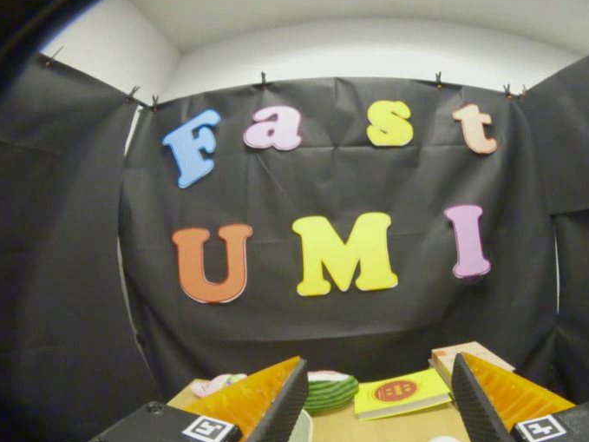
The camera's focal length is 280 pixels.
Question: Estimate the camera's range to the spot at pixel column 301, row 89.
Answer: about 44.0 inches

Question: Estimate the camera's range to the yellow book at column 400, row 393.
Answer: about 23.4 inches

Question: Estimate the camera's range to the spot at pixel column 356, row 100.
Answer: about 42.1 inches

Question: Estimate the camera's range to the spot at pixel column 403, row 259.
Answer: about 36.4 inches

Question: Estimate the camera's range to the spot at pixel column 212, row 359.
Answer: about 37.6 inches

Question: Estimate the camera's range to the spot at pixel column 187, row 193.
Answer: about 43.1 inches

